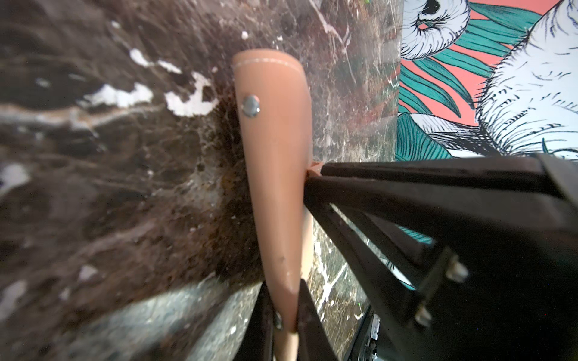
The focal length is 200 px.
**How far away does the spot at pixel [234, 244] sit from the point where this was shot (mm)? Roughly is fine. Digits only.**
96

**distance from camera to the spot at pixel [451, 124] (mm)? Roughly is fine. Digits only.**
517

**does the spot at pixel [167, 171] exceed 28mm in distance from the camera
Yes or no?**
yes

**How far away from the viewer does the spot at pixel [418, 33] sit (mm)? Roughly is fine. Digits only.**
551

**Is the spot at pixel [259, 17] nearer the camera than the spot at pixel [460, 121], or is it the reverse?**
spot at pixel [259, 17]

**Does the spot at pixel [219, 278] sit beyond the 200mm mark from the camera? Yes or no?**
no

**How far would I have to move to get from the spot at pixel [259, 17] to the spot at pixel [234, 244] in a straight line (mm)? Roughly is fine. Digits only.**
105

